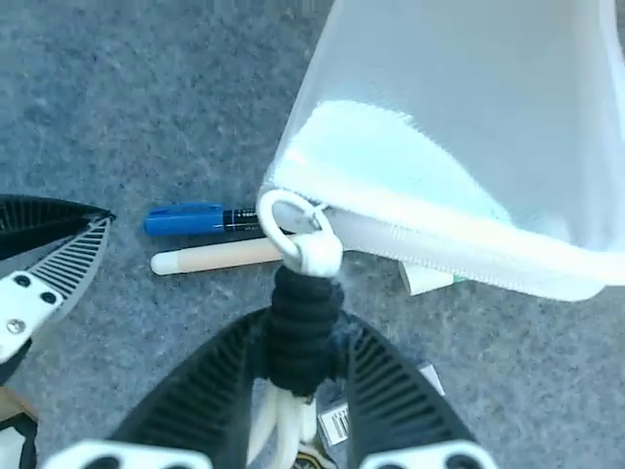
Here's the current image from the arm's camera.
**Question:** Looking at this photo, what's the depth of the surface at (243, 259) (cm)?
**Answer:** 22.0 cm from the camera.

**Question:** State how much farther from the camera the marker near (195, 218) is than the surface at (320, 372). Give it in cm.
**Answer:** About 10.5 cm.

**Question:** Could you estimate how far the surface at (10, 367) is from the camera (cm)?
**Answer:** 14.1 cm or so.

